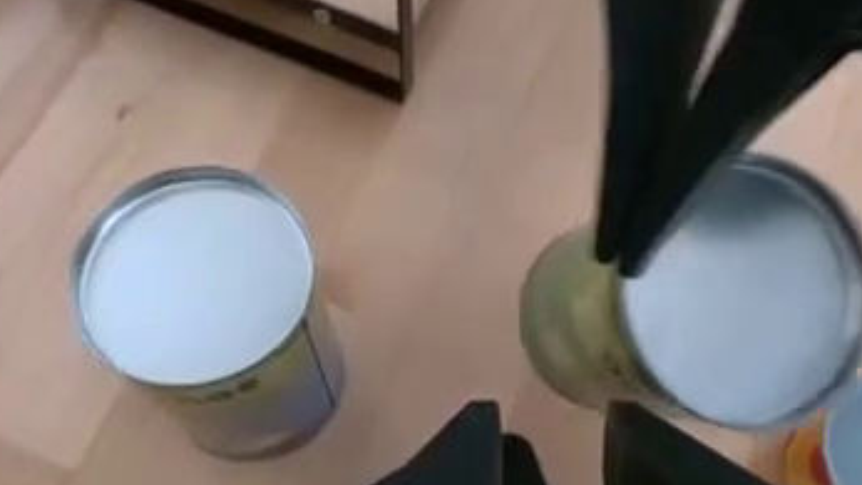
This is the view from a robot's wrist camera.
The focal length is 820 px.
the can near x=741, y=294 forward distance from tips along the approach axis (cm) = 9.3
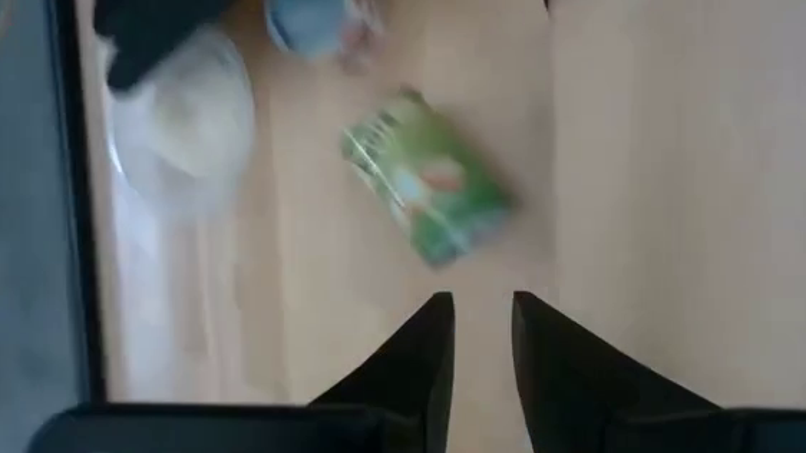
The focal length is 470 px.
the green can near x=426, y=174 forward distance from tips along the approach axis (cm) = 17.3
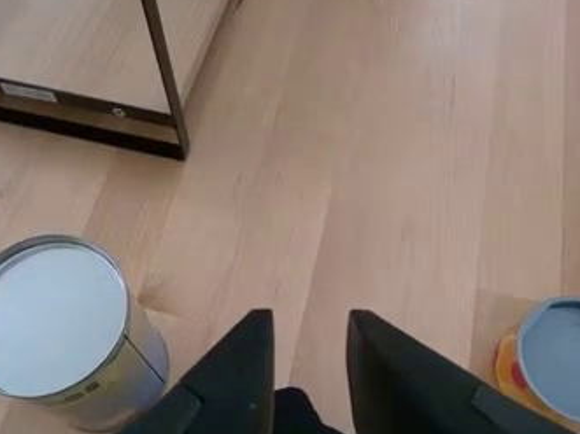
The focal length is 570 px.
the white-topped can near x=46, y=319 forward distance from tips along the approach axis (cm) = 10.7
